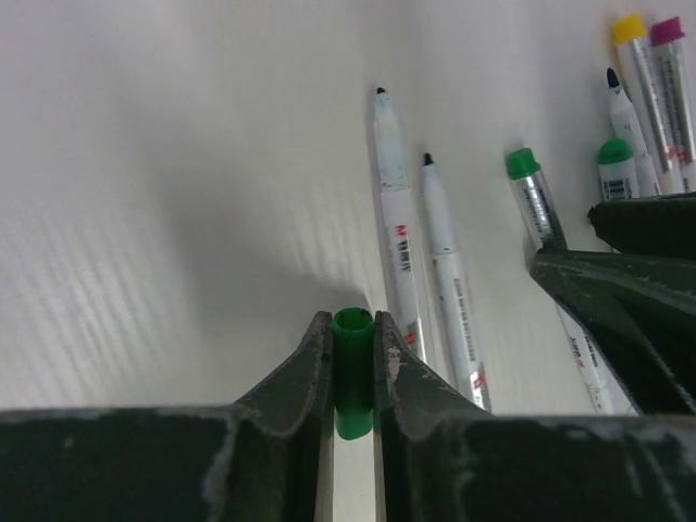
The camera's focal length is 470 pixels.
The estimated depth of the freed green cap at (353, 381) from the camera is 13 cm.
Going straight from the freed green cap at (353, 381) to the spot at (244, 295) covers 4 cm.
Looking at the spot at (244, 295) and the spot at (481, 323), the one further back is the spot at (481, 323).
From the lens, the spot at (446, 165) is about 15 cm away.
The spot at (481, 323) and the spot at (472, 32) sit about 10 cm from each other.
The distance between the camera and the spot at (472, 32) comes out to 15 cm.
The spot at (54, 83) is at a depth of 12 cm.
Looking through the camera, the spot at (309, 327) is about 14 cm away.
